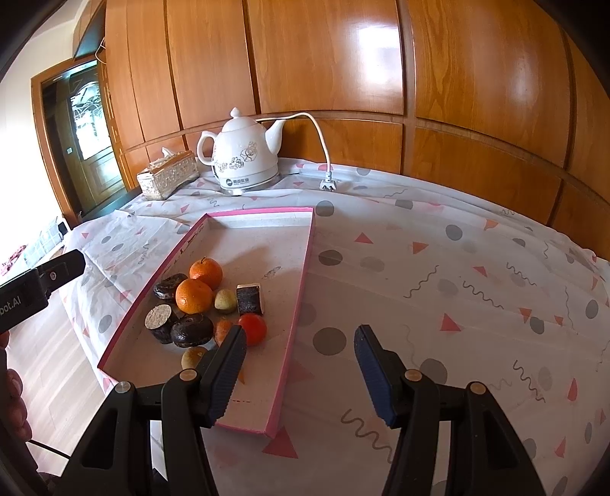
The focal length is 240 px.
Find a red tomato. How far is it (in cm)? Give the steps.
Location: (255, 327)
Opposite edges: (247, 313), (259, 343)
Apparent size = √((259 - 247)² + (343 - 313)²) = 32 px
Physical size ≈ 2.8 cm
Depth = focal length · physical size / apparent size = 240 · 2.8 / 32 = 21.0 cm
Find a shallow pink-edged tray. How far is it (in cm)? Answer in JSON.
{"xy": [261, 245], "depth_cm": 32.6}
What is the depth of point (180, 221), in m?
0.426
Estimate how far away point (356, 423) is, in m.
0.147
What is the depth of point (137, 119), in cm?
76.8
